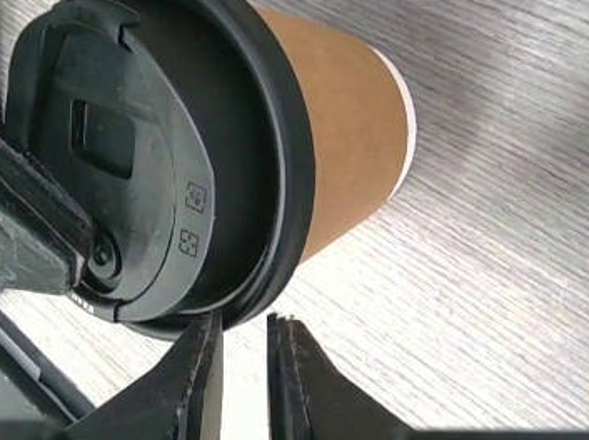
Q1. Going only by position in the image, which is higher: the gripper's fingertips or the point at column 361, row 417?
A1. the gripper's fingertips

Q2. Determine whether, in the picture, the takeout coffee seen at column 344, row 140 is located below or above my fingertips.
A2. above

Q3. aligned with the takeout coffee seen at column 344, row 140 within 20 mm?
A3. no

